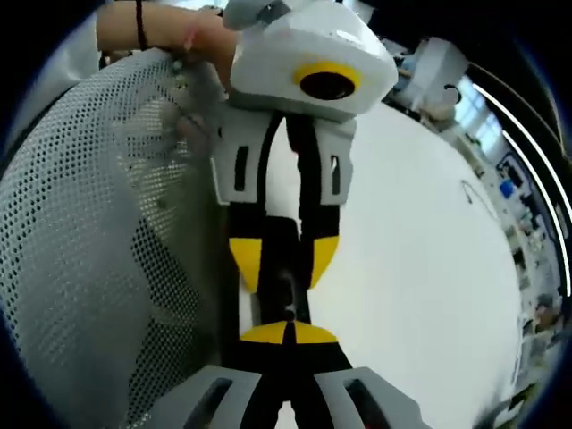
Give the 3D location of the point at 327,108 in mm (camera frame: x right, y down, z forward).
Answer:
(21, -64, 84)

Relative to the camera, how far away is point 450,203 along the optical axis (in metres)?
0.308

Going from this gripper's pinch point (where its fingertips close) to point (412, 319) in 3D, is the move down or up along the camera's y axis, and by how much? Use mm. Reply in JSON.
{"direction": "down", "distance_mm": 43}

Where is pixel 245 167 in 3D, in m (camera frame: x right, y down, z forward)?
(-0.024, -0.035, 0.101)

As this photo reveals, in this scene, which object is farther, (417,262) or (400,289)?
(417,262)

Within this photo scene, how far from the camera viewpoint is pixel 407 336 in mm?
148

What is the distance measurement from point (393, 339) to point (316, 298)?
3.77 inches

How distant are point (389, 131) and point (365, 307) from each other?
0.446 m

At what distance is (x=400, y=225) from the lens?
0.724ft

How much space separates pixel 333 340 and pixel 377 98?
4.52 inches

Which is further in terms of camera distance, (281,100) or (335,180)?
(335,180)

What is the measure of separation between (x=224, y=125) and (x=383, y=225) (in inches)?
7.99

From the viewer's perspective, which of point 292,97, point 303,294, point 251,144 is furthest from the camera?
point 303,294

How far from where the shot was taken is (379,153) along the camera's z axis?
304 millimetres

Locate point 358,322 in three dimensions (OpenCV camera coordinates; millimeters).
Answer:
(64, 83, 148)

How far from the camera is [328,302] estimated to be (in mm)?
152

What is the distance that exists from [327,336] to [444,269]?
248 millimetres

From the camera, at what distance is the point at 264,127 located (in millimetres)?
96

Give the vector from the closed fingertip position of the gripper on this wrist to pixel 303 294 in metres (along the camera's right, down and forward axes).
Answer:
(0.001, -0.008, 0.008)

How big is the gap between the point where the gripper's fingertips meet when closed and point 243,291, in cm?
4.7

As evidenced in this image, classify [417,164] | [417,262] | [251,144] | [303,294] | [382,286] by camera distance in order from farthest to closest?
1. [417,164]
2. [417,262]
3. [382,286]
4. [303,294]
5. [251,144]

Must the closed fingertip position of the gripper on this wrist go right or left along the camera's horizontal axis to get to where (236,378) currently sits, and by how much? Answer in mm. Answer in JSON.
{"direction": "left", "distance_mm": 28}

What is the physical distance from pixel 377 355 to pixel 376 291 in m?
0.065

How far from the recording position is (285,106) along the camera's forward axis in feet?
0.280

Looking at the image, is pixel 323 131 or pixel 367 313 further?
pixel 367 313

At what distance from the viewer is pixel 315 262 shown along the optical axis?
128 millimetres

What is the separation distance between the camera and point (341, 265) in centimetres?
17.2
